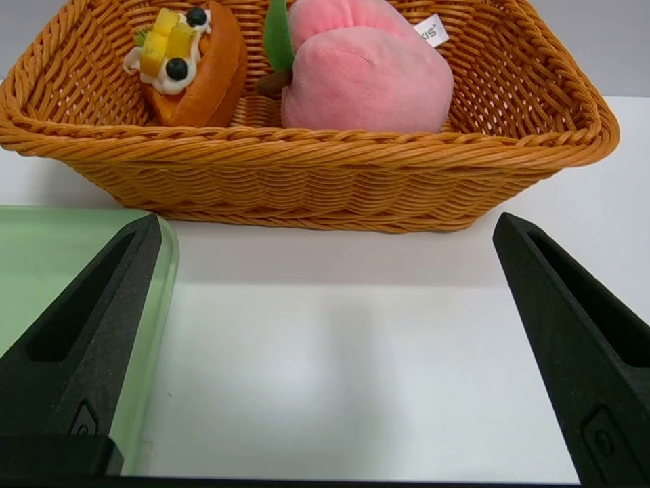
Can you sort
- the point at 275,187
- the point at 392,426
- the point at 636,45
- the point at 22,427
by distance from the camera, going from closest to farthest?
the point at 22,427, the point at 392,426, the point at 275,187, the point at 636,45

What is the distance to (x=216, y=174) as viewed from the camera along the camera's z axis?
0.213 meters

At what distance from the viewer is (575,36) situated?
14.51 inches

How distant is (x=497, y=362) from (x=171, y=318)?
16.9 centimetres

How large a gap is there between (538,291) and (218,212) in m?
0.190

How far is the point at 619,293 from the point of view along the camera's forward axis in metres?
0.268

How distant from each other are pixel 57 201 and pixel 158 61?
0.112m

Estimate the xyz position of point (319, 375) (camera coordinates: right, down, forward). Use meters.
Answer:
(-0.003, 0.064, 0.214)

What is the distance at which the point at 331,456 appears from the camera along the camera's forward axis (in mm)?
190

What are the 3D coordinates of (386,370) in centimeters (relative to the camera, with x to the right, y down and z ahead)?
(3.0, 6.2, 21.9)

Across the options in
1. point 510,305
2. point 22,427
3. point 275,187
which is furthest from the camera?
point 510,305

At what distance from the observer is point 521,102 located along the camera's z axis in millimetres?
269

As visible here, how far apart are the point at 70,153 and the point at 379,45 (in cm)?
15.4

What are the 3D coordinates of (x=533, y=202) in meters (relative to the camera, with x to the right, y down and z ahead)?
(0.144, -0.029, 0.318)

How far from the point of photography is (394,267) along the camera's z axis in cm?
26.5

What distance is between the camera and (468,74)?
324 millimetres

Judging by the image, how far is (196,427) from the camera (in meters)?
0.191

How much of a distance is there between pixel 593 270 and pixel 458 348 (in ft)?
0.362

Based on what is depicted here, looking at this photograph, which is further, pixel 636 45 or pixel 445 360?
pixel 636 45

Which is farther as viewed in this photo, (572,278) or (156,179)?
(156,179)

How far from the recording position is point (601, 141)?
0.672ft

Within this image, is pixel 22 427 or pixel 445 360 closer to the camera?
pixel 22 427

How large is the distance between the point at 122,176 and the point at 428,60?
0.583 feet
